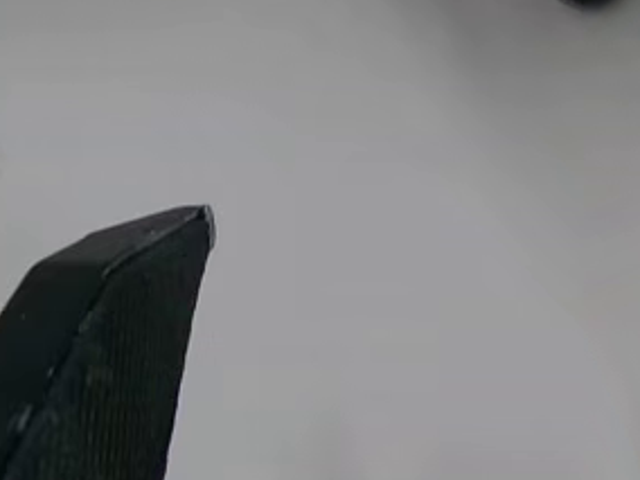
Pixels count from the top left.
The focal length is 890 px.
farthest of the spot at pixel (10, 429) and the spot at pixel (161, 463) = The spot at pixel (161, 463).
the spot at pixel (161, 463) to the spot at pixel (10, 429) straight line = 30 mm.
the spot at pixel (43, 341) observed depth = 71 mm.
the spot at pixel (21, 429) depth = 64 mm.
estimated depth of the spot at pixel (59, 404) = 68 mm.
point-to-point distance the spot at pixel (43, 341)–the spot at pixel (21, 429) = 9 mm.
